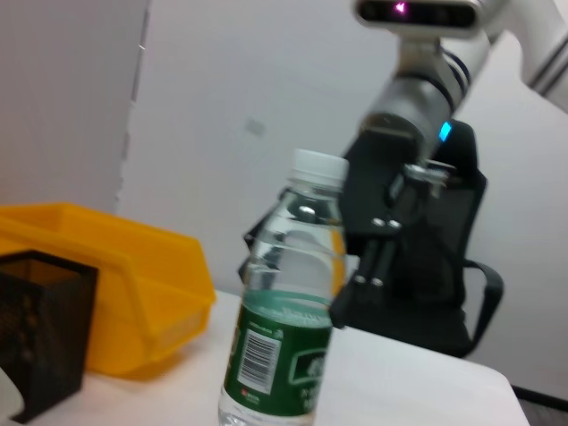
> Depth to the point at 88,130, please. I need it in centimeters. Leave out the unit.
76.4
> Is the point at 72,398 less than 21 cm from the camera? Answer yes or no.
No.
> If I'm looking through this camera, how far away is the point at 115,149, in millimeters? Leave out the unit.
843
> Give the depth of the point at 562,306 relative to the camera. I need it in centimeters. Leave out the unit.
259.3
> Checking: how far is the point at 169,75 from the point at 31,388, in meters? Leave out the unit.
0.558
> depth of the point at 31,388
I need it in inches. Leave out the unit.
16.0
